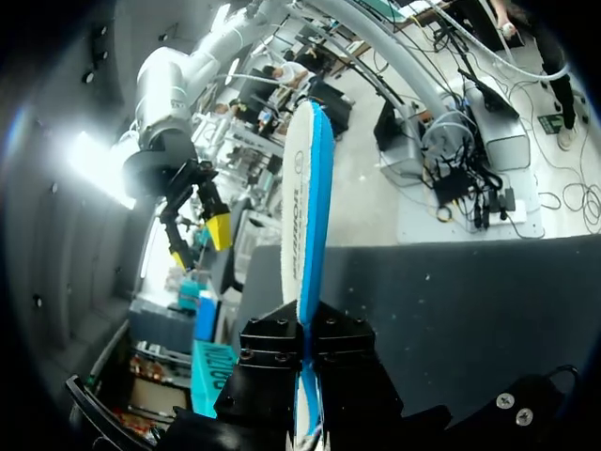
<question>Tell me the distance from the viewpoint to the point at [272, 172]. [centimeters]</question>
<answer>240 cm</answer>
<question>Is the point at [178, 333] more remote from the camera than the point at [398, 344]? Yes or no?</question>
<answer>yes</answer>
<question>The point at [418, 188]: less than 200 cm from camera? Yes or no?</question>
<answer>yes</answer>
